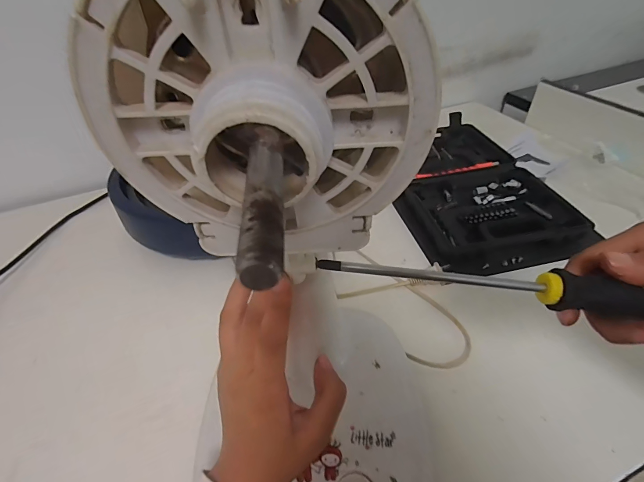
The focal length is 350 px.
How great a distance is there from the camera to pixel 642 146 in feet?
1.96

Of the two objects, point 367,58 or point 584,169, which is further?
point 584,169

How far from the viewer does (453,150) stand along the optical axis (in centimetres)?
67.0

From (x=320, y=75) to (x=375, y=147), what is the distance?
0.093 feet

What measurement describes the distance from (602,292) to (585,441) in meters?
0.22

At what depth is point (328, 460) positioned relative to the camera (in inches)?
10.42

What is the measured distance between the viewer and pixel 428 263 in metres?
0.47

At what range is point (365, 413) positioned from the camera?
289 millimetres

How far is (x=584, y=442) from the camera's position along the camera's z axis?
30.8 centimetres

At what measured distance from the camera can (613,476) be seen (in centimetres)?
29.4

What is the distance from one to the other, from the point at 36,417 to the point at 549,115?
952 mm

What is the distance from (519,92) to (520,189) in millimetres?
469

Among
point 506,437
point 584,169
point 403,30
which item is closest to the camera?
point 403,30

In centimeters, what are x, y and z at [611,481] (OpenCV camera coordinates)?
(24.5, 20.4, 29.2)

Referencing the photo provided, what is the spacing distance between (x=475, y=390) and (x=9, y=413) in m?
0.47

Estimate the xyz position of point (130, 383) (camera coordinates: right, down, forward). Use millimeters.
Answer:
(-199, 148, 360)

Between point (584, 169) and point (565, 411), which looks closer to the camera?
point (565, 411)

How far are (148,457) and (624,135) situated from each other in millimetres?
845

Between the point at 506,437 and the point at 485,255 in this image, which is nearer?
the point at 506,437

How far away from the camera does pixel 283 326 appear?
0.612ft

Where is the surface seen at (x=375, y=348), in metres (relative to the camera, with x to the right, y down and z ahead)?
(0.051, 0.104, 0.332)

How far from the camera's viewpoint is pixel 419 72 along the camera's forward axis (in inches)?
3.72

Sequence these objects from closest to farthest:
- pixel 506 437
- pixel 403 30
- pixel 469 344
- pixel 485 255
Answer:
pixel 403 30, pixel 506 437, pixel 469 344, pixel 485 255
